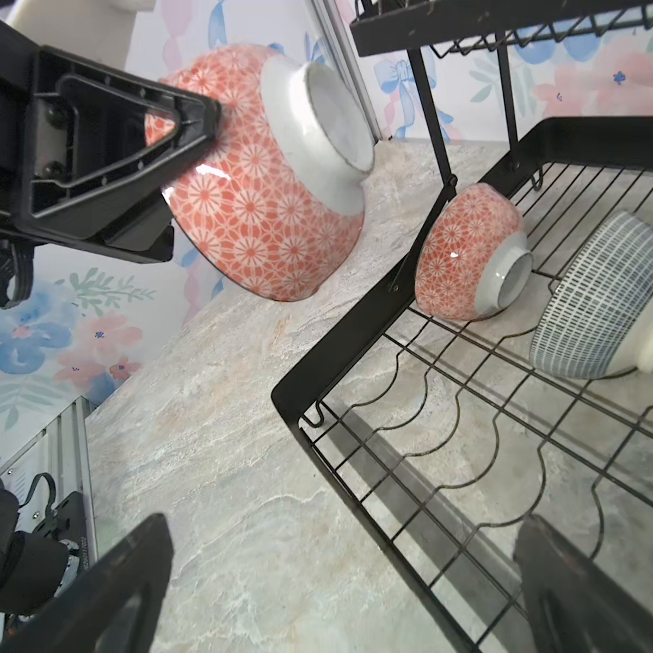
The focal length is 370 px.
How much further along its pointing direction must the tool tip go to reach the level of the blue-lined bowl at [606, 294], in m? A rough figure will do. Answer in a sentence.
In the gripper's forward direction, the gap from the tips to the blue-lined bowl at [606, 294] measures 0.14 metres.
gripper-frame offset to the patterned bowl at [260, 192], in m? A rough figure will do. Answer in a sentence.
Move the gripper 0.03 metres left, 0.07 metres up and 0.09 metres forward.
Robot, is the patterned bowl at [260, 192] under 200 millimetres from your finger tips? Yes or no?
yes
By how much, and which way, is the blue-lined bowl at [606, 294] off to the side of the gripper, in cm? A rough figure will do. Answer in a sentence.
The left-right offset of the blue-lined bowl at [606, 294] with respect to the end effector is 15 centimetres right.
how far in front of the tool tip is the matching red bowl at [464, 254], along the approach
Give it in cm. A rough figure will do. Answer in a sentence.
In the pointing direction, the distance still to close between the jaws and the matching red bowl at [464, 254] is 21 centimetres.
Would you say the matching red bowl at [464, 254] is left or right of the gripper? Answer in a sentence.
In this image, the matching red bowl at [464, 254] sits on the gripper's right.
